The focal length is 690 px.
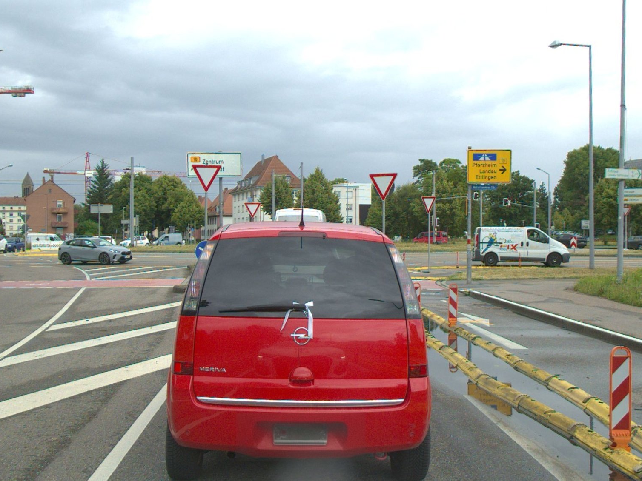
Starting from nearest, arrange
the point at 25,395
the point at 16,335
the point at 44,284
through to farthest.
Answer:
the point at 25,395 → the point at 16,335 → the point at 44,284

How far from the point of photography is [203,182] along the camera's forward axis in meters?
18.9

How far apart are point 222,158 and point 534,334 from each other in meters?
14.1

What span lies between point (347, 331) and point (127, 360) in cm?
539

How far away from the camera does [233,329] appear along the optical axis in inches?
154

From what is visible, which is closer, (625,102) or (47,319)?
(47,319)

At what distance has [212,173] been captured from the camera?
1895 centimetres

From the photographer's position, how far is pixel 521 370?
851 cm

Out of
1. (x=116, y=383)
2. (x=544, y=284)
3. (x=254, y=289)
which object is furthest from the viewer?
(x=544, y=284)

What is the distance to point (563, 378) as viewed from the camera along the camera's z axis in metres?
7.35

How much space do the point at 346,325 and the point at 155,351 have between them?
580 centimetres

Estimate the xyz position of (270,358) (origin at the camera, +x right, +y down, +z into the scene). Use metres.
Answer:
(-0.28, 0.64, 3.89)

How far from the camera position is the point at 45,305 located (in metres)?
16.3

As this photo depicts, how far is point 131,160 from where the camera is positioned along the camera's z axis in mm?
67665

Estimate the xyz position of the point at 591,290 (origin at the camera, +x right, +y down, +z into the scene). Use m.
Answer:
(6.97, 1.23, 17.88)

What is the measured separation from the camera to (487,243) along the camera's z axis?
35057 millimetres

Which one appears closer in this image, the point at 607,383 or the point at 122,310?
the point at 607,383

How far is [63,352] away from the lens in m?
8.86

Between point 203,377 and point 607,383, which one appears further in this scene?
point 607,383

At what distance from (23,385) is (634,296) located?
12.8 metres

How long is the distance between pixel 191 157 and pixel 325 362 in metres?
19.7

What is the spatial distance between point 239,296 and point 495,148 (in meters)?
20.9

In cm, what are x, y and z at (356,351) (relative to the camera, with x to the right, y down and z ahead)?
(20, 60, 392)
